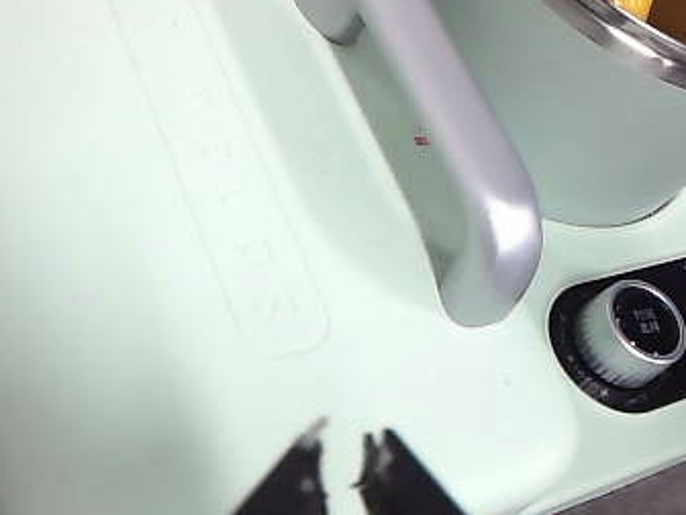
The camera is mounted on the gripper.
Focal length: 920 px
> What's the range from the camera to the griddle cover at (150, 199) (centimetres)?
25.7 centimeters
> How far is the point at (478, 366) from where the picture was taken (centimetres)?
26.7 centimeters
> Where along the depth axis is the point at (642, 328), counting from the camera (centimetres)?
31.4 centimeters
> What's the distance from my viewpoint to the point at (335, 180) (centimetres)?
28.3 centimeters
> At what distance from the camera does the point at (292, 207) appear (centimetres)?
27.2 centimeters
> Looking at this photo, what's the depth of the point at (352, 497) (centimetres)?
23.4 centimeters
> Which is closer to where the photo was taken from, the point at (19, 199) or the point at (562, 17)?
the point at (19, 199)
